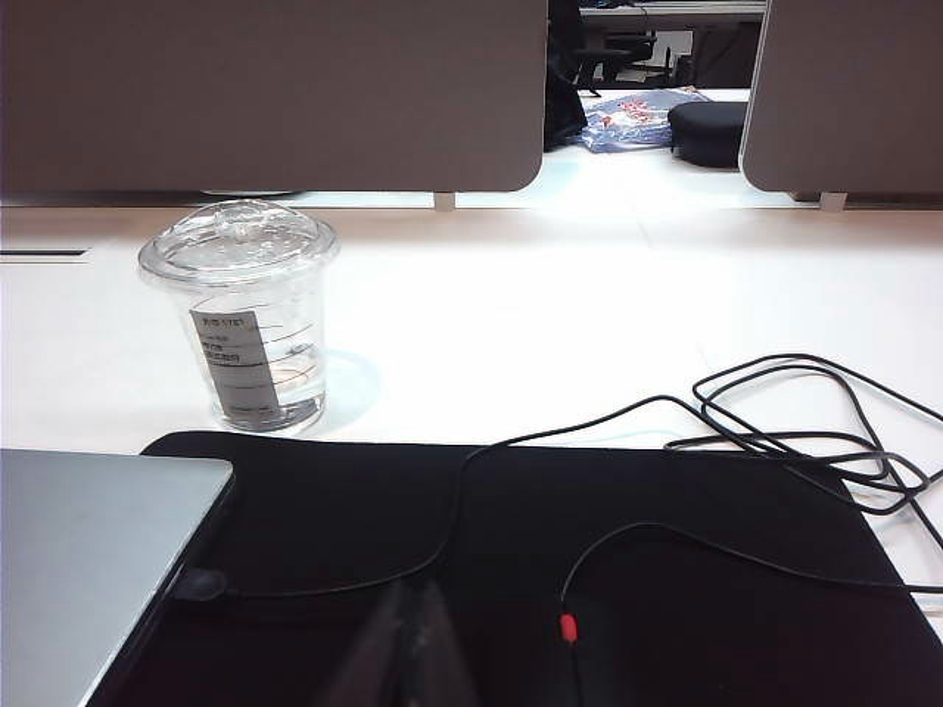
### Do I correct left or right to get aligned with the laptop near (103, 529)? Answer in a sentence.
To line up with the laptop near (103, 529), the gripper must shift left.

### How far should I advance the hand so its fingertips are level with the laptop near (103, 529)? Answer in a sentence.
The laptop near (103, 529) lies ahead of the gripper tips, along the gripper axis, by 13.7cm.

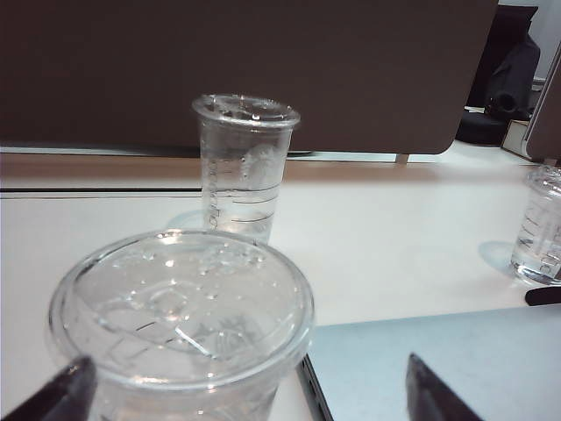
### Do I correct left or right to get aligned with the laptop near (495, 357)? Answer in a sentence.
To line up with the laptop near (495, 357), the gripper must shift right.

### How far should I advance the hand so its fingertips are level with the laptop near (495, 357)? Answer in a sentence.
The laptop near (495, 357) lies ahead of the gripper tips, along the gripper axis, by 14.2cm.

